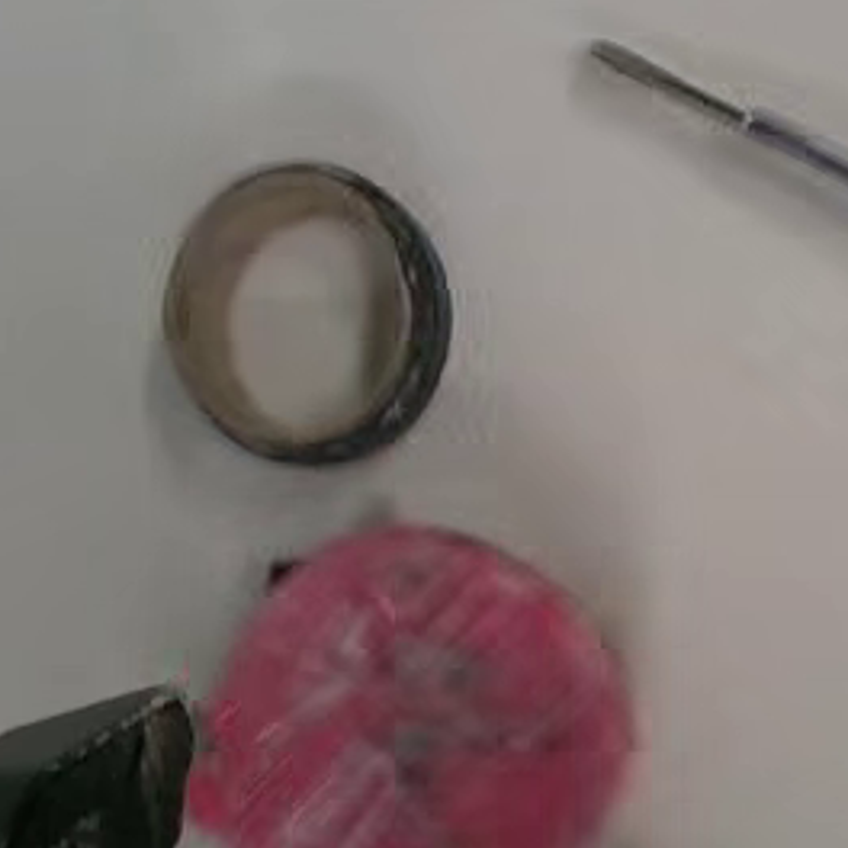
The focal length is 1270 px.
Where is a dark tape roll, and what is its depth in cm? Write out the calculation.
Location: (281, 197)
Opposite edges: (203, 210), (412, 419)
Span in pixels = sqrt((412 - 203)^2 + (419 - 210)^2) = 296 px
Real span ≈ 4.1 cm
Depth = focal length * real span / span in pixels = 1270 * 4.1 / 296 = 17.6 cm
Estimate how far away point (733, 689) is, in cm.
16.1
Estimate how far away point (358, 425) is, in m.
0.17
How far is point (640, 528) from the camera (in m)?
0.16
